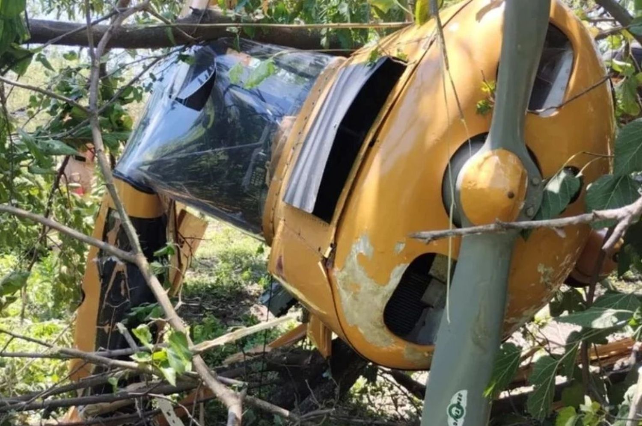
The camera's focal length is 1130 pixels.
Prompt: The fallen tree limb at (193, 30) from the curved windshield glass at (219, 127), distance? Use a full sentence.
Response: In the real scene, the fallen tree limb at (193, 30) and the curved windshield glass at (219, 127) are separated by 1.9ft, point to point.

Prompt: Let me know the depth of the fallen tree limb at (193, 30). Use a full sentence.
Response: The fallen tree limb at (193, 30) has a depth from the camera of 14.1ft.

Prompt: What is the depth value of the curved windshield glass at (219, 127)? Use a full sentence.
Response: The curved windshield glass at (219, 127) lies at roughly 12.8ft from the camera.

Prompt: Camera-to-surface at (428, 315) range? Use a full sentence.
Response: The picture puts the surface at (428, 315) at a depth of 10.8ft.

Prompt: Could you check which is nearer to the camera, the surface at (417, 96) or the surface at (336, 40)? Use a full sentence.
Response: Between the surface at (417, 96) and the surface at (336, 40), the lens is nearest to the surface at (417, 96).

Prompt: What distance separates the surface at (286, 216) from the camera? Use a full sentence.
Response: The estimated depth of the surface at (286, 216) from the camera is 11.3ft.

